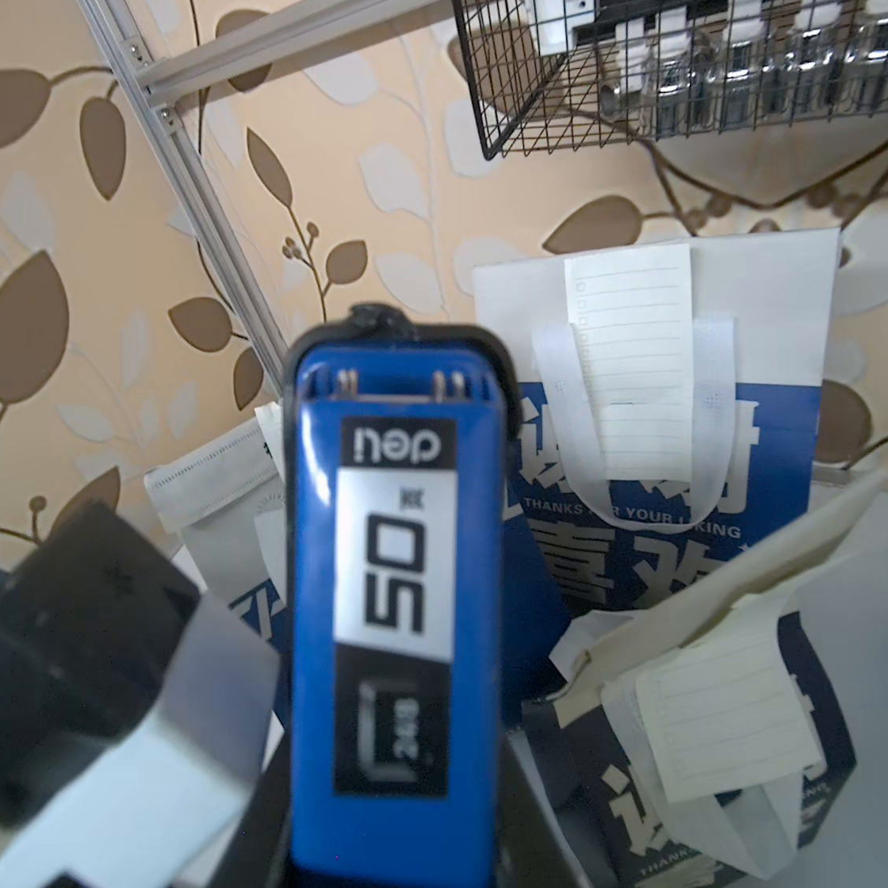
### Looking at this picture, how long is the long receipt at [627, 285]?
14cm

